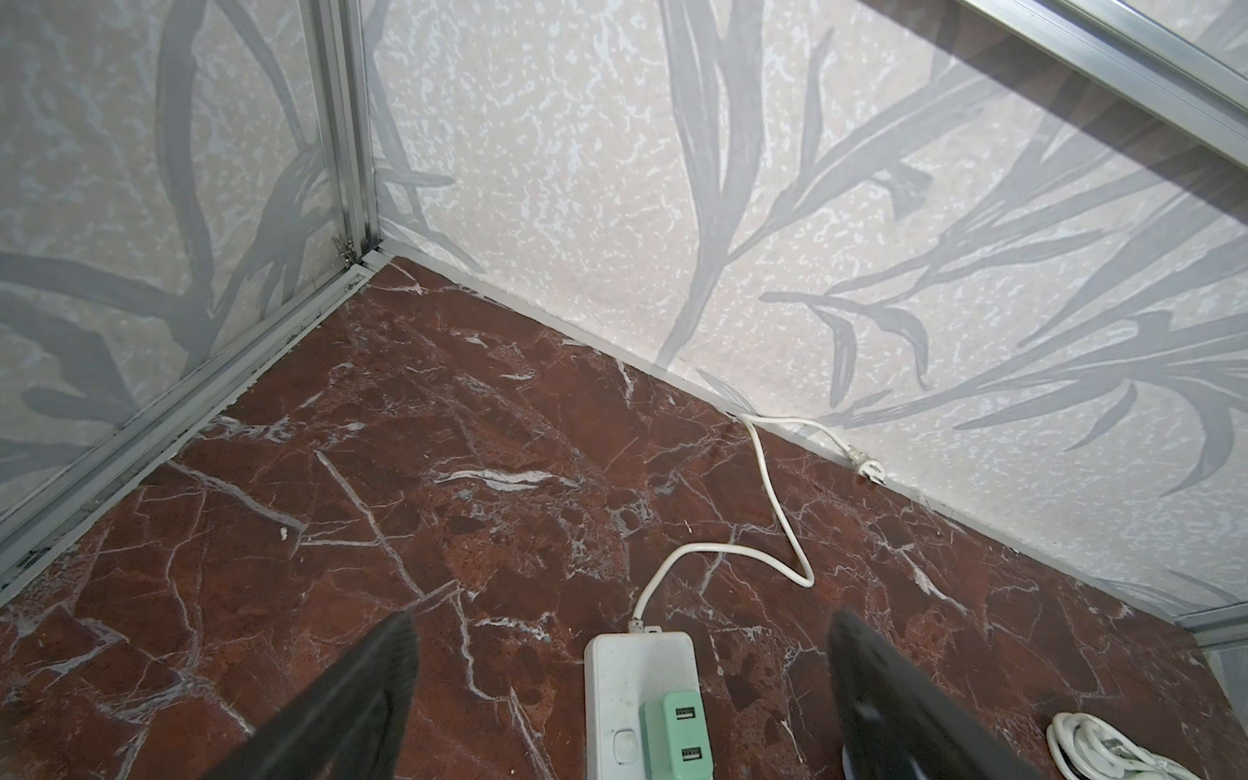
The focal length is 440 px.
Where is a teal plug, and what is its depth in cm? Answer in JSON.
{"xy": [673, 716], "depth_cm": 25.5}
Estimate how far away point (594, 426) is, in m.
0.453
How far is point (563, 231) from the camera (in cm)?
47.7
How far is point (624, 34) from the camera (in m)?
0.350
